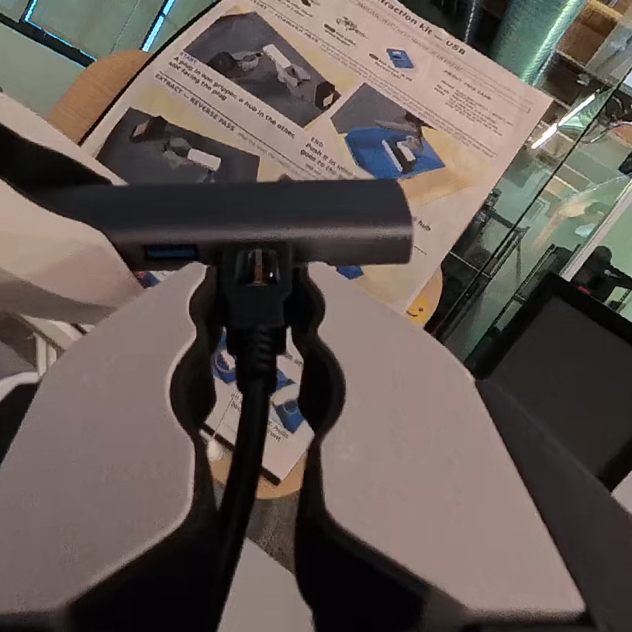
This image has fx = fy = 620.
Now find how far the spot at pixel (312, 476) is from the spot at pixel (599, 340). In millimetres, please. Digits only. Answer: 905
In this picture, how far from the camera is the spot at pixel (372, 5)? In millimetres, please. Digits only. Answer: 590
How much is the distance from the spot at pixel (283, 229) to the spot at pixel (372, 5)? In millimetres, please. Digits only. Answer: 526
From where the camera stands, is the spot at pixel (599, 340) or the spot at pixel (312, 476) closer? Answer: spot at pixel (312, 476)
